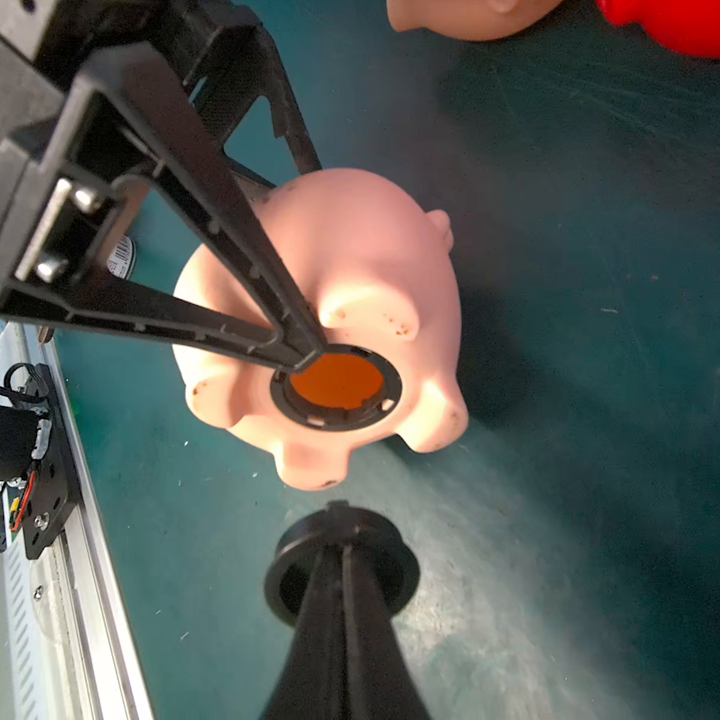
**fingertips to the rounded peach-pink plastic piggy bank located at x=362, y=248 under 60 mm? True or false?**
False.

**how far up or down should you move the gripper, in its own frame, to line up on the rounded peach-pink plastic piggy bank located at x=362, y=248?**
Up: 56 mm.

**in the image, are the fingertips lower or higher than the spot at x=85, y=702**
Higher.

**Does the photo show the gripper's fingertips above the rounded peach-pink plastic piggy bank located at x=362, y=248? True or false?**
False.

